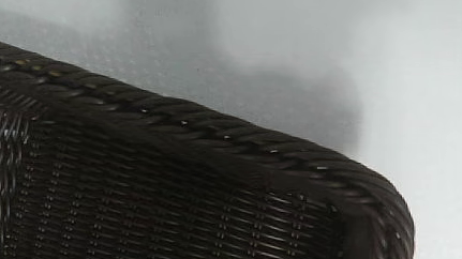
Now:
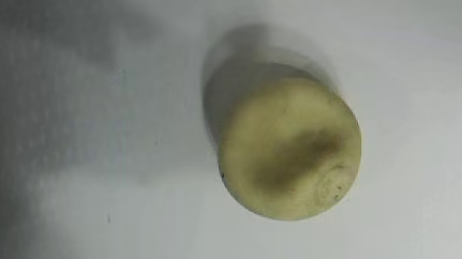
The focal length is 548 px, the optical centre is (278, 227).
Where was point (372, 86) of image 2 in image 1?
out of view
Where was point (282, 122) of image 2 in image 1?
out of view
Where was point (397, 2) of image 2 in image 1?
out of view
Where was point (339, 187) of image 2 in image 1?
out of view
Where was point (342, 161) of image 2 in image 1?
out of view
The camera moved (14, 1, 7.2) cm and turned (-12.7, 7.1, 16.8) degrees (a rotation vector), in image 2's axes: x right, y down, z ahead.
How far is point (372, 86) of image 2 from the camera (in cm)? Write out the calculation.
In image 1: out of view, so can't triangulate
Depth ~ 23.7 cm
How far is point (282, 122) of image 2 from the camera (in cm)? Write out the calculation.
In image 1: out of view, so can't triangulate
Depth ~ 21.5 cm
